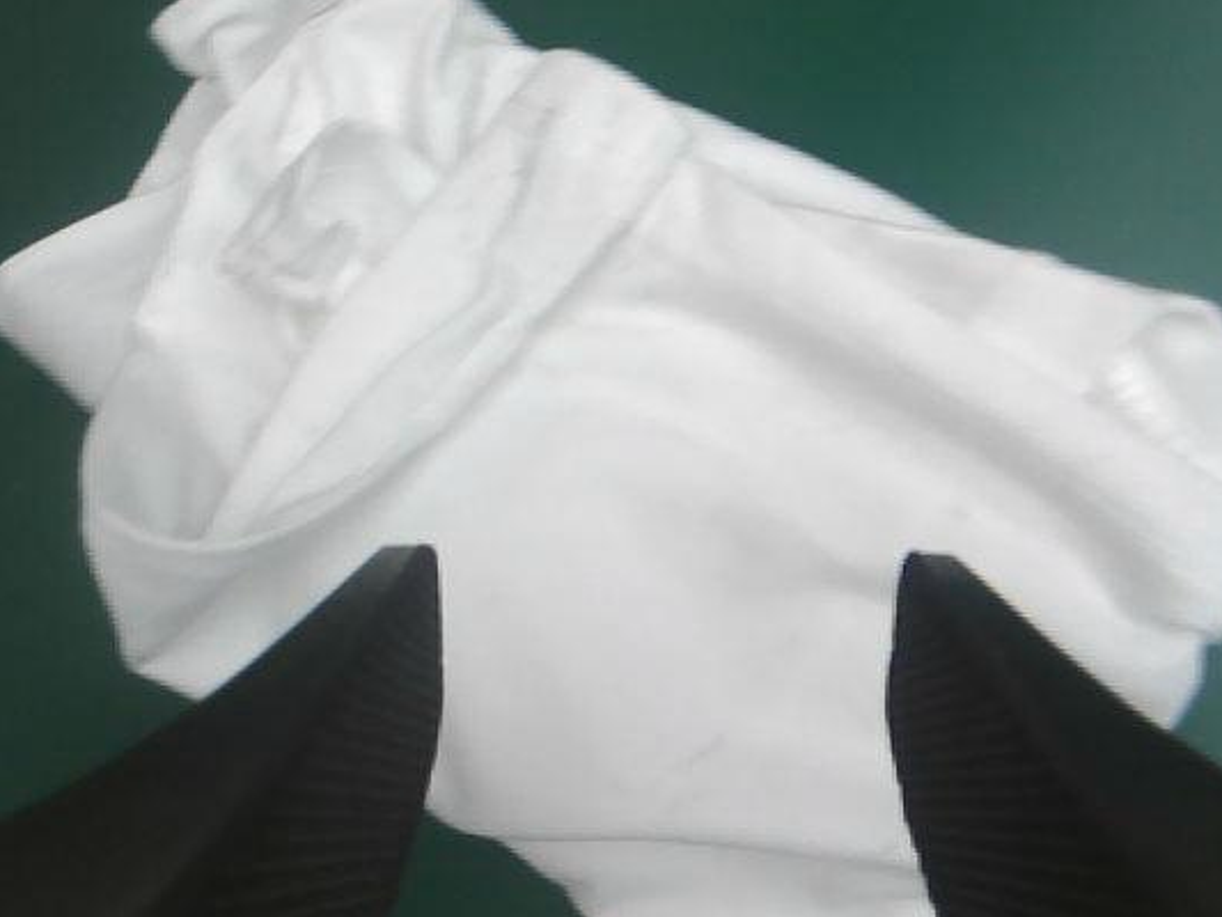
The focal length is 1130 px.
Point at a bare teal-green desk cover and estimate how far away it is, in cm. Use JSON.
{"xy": [1106, 51], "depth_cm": 25.5}
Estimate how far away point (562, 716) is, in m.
0.258
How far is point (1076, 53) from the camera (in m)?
0.256
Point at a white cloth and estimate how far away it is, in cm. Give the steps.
Pixel: (429, 283)
Opposite edges: (463, 826), (762, 141)
Span in pixels = √((762 − 463)² + (826 − 141)²) = 747 px
True span ≈ 17.3 cm
Depth = focal length × true span ÷ span in pixels = 1130 × 17.3 ÷ 747 = 26.2 cm
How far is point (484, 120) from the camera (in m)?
0.293
